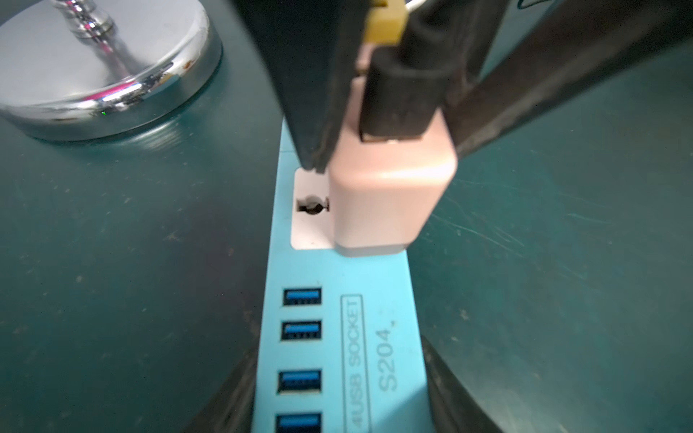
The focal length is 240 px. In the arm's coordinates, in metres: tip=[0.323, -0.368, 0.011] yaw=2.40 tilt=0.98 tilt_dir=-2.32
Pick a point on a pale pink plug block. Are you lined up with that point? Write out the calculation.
Pale pink plug block: pixel (386, 202)
Spot straight below the gripper: (343, 349)
Gap right in the image ≈ 0.011 m
Gap up in the image ≈ 0.028 m
Image right, in the arm's axes = (cos(yaw), sin(yaw)) = (cos(2.40), sin(2.40)) = (-0.737, 0.675)
Image up, in the arm's axes = (-sin(yaw), cos(yaw)) = (-0.675, -0.737)
Move = gap right × image right + gap up × image up = 0.011 × (-0.737, 0.675) + 0.028 × (-0.675, -0.737) = (-0.027, -0.013) m
Goal = tip + move = (0.323, -0.368) + (-0.027, -0.013) = (0.296, -0.381) m
Distance to move = √((-0.027)² + (-0.013)²) = 0.030 m
Lined up (within 0.02 m)? 0.030 ≥ 0.02, so no
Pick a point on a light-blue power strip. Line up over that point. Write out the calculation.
Light-blue power strip: pixel (378, 307)
Spot straight below the gripper: (343, 349)
Gap right in the image ≈ 0.011 m
Gap up in the image ≈ 0.010 m
Image right, in the arm's axes = (cos(yaw), sin(yaw)) = (cos(2.40), sin(2.40)) = (-0.737, 0.675)
Image up, in the arm's axes = (-sin(yaw), cos(yaw)) = (-0.675, -0.737)
Move = gap right × image right + gap up × image up = 0.011 × (-0.737, 0.675) + 0.010 × (-0.675, -0.737) = (-0.015, 0.000) m
Goal = tip + move = (0.323, -0.368) + (-0.015, 0.000) = (0.308, -0.368) m
Distance to move = √((-0.015)² + 0.000²) = 0.015 m
Lined up to begin with (within 0.02 m)? 0.015 < 0.02, so yes
